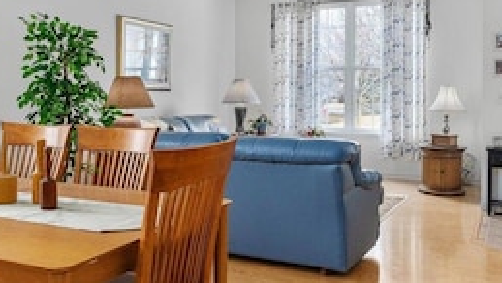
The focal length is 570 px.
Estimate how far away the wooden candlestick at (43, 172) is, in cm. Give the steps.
Edges: (44, 139), (42, 209)
Physical span ≈ 25.9 cm
Span in pixels = √((44 - 42)² + (209 - 139)²) = 70 px
Depth = focal length × physical span / span in pixels = 570 × 25.9 / 70 = 210.9 cm
